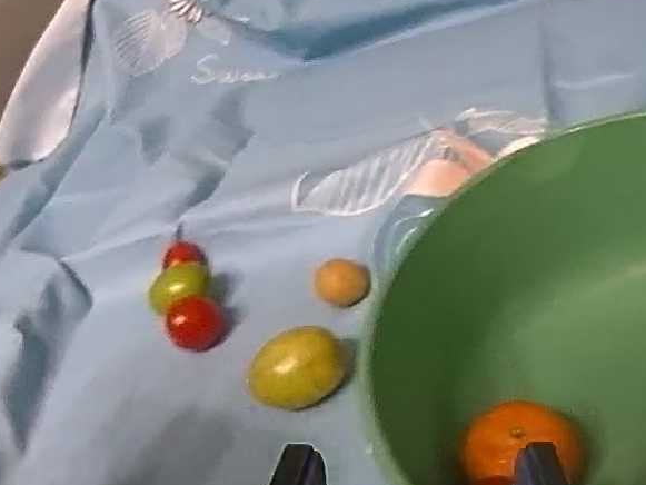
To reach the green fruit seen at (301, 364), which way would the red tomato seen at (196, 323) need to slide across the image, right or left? right
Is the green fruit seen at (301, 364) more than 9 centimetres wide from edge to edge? Nope.
